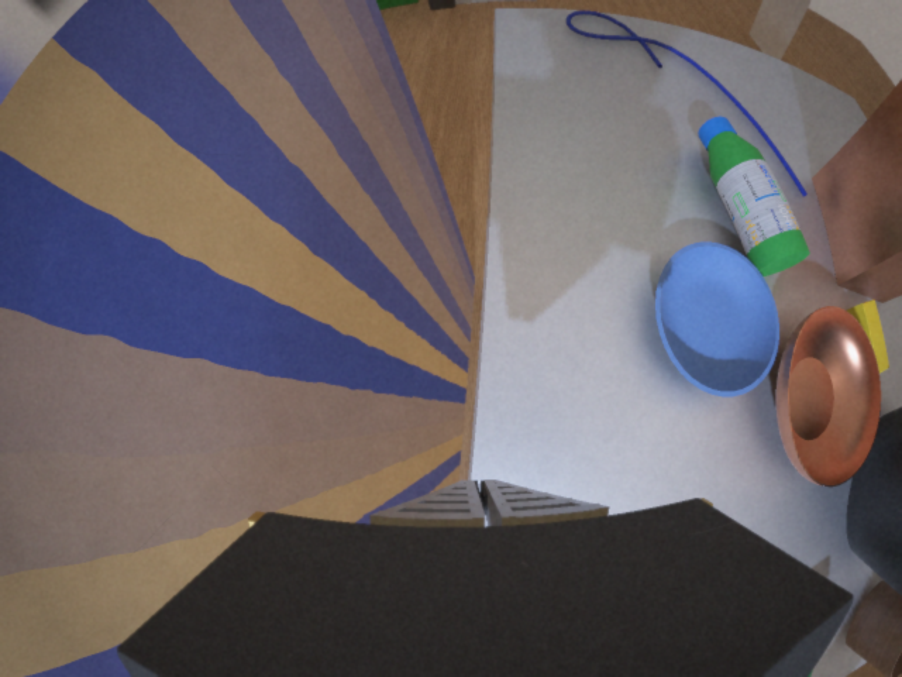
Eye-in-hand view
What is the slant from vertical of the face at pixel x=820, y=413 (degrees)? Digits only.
90
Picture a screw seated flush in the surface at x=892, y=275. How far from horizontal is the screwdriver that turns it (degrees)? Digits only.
0
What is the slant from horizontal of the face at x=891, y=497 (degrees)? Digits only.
77
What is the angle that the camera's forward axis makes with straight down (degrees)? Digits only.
15
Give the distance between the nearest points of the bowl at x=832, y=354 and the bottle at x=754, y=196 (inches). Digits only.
1.4
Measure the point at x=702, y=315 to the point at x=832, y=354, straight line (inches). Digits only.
5.1
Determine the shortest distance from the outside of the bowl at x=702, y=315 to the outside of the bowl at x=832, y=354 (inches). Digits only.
0.2
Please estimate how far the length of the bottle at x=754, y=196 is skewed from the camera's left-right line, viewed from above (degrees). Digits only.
80
